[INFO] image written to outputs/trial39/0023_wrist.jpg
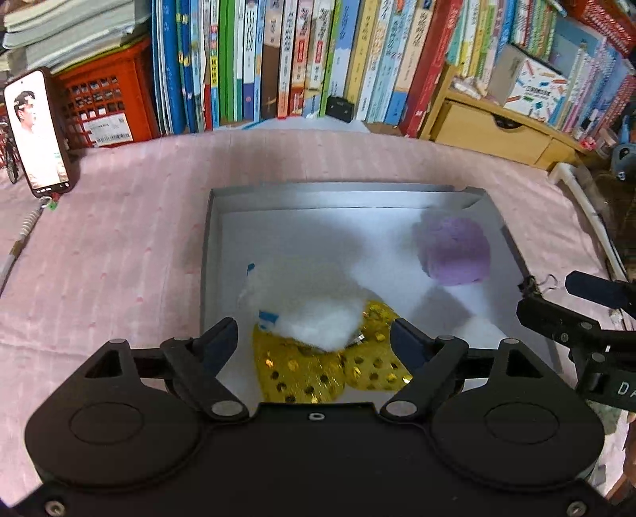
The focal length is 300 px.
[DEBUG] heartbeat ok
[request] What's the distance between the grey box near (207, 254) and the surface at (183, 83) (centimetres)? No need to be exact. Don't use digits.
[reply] twenty-three centimetres
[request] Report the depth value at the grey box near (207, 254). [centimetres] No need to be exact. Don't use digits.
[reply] twenty-two centimetres
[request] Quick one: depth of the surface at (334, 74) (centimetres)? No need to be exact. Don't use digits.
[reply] thirty-five centimetres
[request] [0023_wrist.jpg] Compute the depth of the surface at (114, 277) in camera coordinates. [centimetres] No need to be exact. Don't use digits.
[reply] twenty-two centimetres
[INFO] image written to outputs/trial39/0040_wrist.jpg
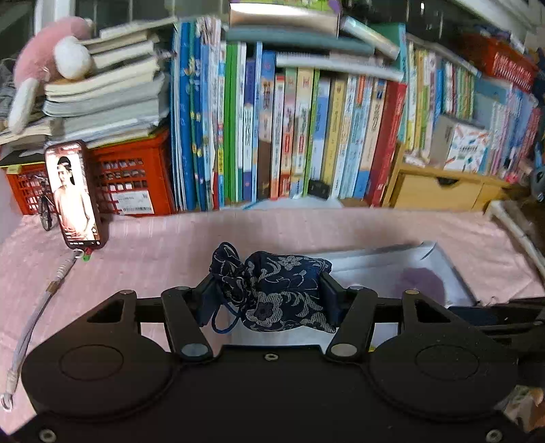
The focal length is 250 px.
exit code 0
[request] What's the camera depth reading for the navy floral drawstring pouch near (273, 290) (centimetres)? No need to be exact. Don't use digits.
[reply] thirteen centimetres
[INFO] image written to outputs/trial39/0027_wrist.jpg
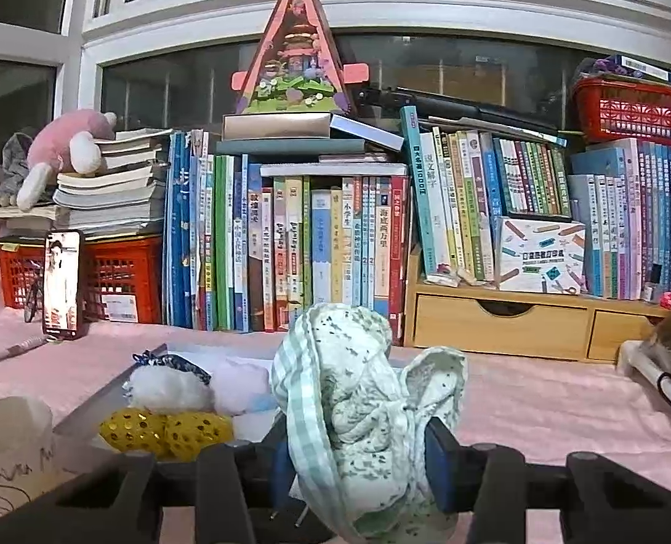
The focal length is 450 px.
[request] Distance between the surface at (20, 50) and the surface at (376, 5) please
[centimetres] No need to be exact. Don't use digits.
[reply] seventy-one centimetres
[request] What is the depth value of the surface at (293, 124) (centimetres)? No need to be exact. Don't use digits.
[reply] sixty-four centimetres
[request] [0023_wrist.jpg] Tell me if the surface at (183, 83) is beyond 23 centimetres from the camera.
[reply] yes
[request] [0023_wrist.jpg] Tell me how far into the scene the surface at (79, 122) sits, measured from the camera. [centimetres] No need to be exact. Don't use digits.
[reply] twenty-seven centimetres
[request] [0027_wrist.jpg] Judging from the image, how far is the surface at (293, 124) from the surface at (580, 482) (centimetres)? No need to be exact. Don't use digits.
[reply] sixty-four centimetres
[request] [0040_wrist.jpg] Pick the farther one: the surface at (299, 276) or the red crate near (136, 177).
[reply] the red crate near (136, 177)
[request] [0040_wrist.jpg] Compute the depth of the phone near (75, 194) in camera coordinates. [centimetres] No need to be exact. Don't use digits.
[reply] twenty-eight centimetres
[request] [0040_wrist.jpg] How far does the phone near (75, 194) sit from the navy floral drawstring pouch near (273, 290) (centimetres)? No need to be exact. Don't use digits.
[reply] thirty-three centimetres
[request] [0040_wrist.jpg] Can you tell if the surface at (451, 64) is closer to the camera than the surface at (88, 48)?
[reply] no
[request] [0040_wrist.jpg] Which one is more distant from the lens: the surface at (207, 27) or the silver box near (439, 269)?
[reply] the silver box near (439, 269)
